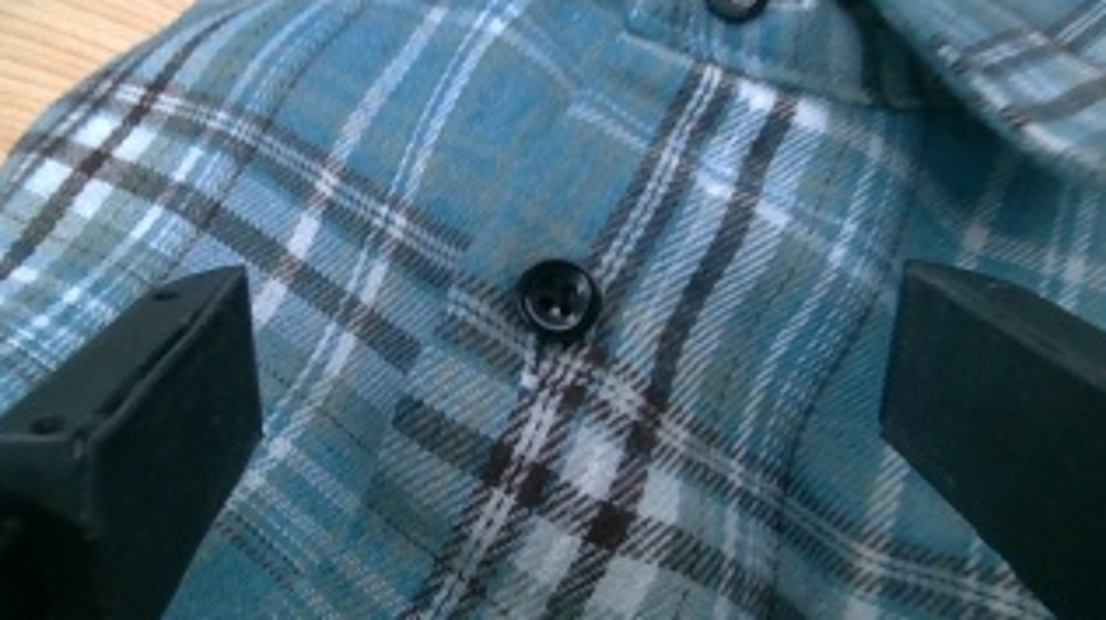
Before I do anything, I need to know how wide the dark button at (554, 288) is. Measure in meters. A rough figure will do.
0.01 meters.

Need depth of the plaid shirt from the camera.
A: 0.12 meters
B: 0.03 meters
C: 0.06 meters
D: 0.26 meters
A

